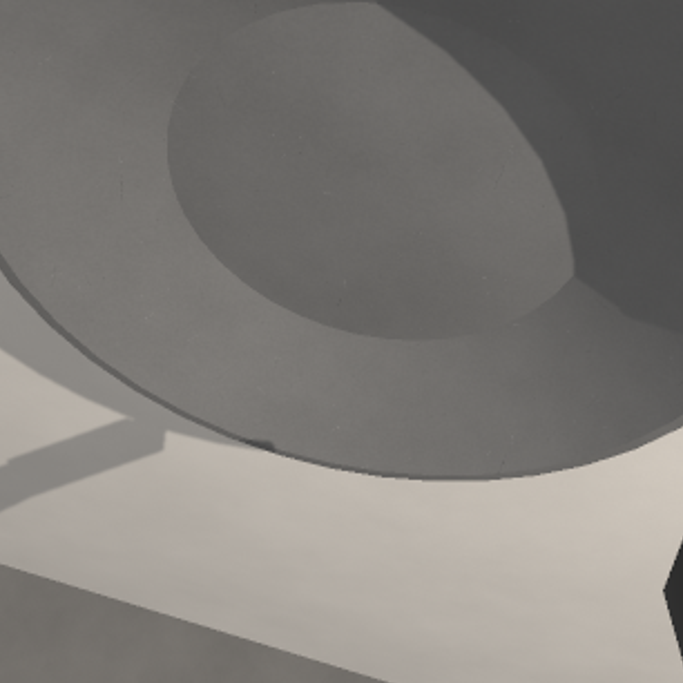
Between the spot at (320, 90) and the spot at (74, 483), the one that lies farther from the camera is the spot at (74, 483).
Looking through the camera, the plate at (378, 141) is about 6 inches away.
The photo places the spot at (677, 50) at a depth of 4 inches.
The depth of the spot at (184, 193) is 7 inches.
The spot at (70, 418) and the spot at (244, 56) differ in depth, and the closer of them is the spot at (244, 56).
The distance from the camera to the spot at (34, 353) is 10 inches.
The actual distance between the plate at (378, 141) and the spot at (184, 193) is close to 2 inches.
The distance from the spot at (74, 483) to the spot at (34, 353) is 3 inches.
